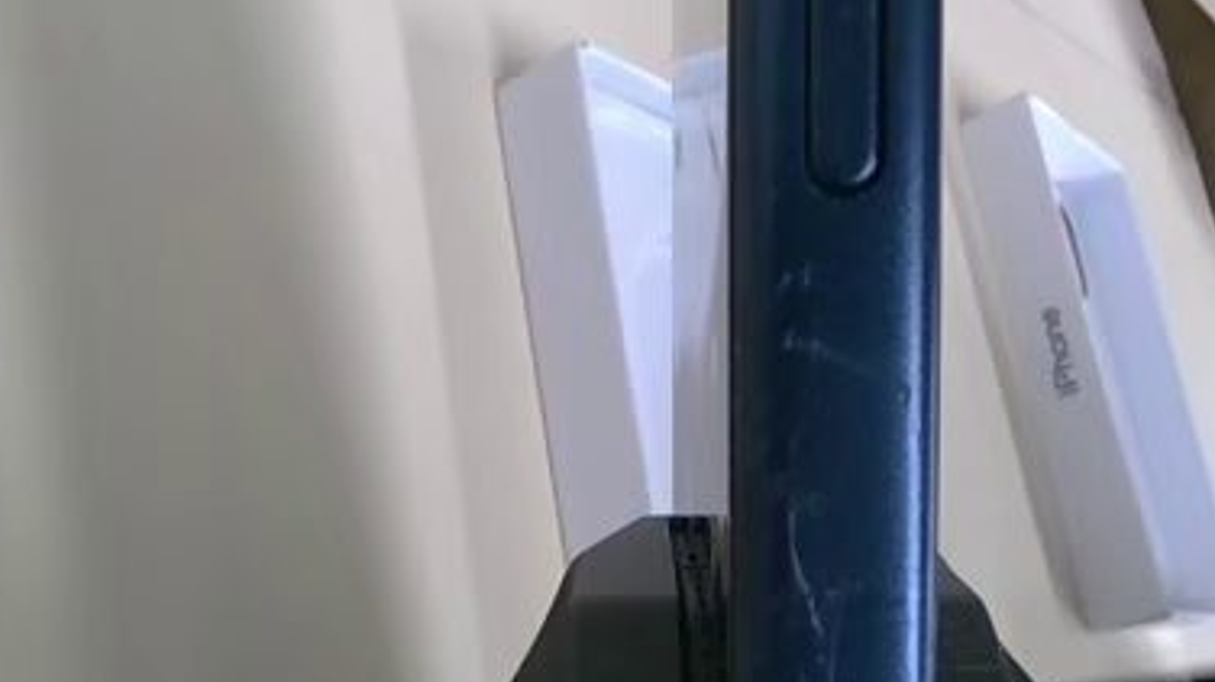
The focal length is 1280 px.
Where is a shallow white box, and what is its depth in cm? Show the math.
Pixel: (1064, 276)
Endpoints: (1014, 98), (1157, 619)
Size in the image = √((1157 - 1014)² + (619 - 98)²) = 540 px
Physical size ≈ 16.8 cm
Depth = focal length × physical size / size in the image = 1280 × 16.8 / 540 = 39.8 cm
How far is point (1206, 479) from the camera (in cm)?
43.0
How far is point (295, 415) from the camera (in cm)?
16.7
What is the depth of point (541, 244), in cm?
21.1
